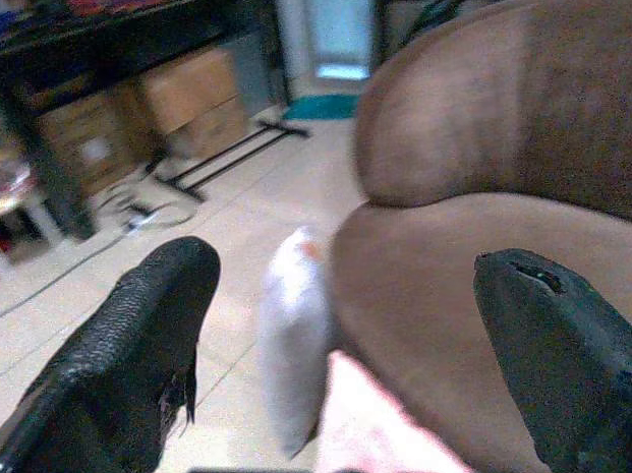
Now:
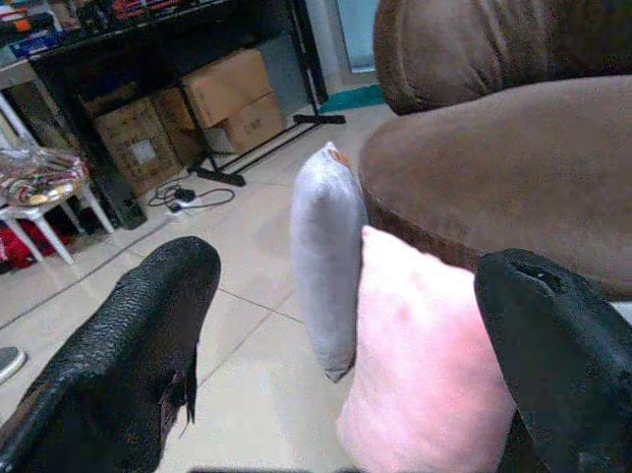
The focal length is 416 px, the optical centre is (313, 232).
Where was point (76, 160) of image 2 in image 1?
[22, 172]
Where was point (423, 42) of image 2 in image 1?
[401, 150]
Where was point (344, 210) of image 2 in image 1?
[312, 327]
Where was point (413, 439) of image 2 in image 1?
out of view
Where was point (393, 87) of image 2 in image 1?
[367, 184]
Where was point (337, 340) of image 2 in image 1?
[295, 425]
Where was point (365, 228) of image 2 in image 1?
[333, 355]
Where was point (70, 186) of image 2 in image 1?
[14, 200]
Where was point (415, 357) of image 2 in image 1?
out of view
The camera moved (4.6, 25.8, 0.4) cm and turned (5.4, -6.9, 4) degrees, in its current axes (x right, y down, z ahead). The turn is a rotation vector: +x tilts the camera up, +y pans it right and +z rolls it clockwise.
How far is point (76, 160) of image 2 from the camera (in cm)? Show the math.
Match in image 1: (22, 172)
Lens distortion: small
Corrected for the turn = (22, 172) rotated by (-5.4, 6.9, -4) degrees = (91, 232)
Disparity in y = 232 - 160 = 72 px
Pixels from centre = 232 - 232 = 0 px
Depth = (focal length * move down - pixels from centre * move ahead) / disparity = (416 * 25.8 - 0 * 0.4) / 72 = (10732.8 - 0) / 72 = 10732.8 / 72 = 149.1 cm
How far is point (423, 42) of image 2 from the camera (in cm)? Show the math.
Match in image 1: (401, 150)
Lens distortion: small
Corrected for the turn = (401, 150) rotated by (-5.4, 6.9, -4) degrees = (448, 180)
Disparity in y = 180 - 42 = 138 px
Pixels from centre = 180 - 232 = -52 px
Depth = (focal length * move down - pixels from centre * move ahead) / disparity = (416 * 25.8 - (-52) * 0.4) / 138 = (10732.8 - (-20.8)) / 138 = 10753.6 / 138 = 77.9 cm
